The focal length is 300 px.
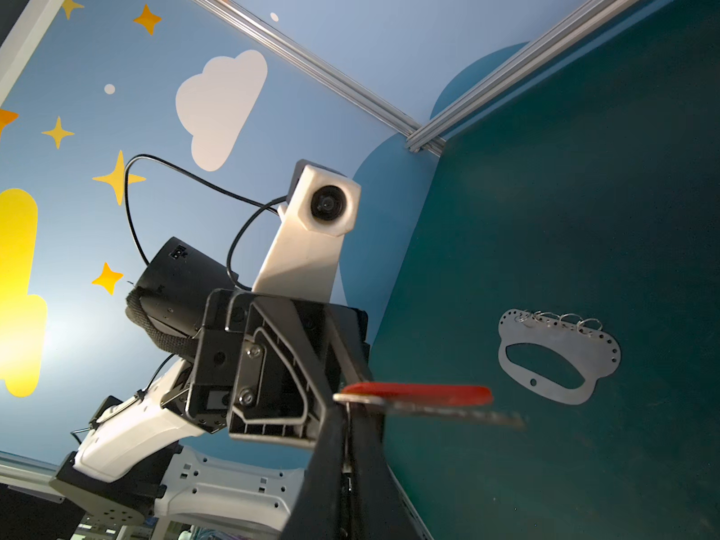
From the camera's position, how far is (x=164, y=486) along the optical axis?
1.257 ft

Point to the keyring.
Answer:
[591, 324]

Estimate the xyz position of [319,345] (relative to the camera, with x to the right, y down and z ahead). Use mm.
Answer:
(-23, 38, 168)

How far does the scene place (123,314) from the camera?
65.7 cm

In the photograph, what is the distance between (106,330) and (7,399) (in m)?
0.207

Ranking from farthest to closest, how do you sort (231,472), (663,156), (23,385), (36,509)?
(36,509) > (23,385) > (231,472) > (663,156)

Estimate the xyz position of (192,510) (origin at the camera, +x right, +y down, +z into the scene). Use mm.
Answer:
(-212, 281, 392)

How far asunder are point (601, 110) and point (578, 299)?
26.3cm

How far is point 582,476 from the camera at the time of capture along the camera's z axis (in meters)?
0.311

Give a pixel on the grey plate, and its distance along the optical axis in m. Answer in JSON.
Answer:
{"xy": [557, 360], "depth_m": 0.366}

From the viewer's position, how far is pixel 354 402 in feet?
0.308

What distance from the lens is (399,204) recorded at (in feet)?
2.741

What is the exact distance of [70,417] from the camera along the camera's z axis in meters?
0.635

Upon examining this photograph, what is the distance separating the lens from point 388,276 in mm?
819

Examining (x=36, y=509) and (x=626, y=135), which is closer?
(x=626, y=135)

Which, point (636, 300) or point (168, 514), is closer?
point (636, 300)

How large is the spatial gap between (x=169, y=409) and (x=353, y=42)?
74.3 cm

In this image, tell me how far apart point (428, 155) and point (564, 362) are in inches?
25.40

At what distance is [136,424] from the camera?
0.895 feet
